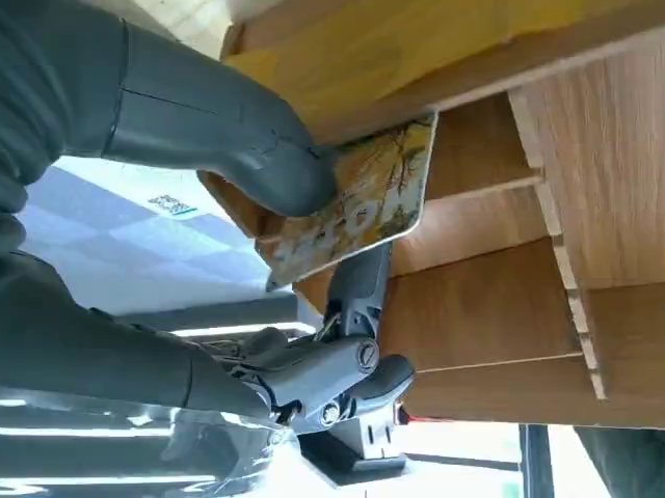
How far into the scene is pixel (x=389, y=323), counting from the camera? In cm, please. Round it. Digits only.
23
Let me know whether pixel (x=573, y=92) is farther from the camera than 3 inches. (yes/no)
Yes.
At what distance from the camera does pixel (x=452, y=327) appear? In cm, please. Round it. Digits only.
21
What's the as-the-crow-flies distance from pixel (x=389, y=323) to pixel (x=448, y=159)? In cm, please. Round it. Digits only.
12
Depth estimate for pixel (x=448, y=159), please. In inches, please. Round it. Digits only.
5
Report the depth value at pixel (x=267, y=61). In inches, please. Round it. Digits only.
6
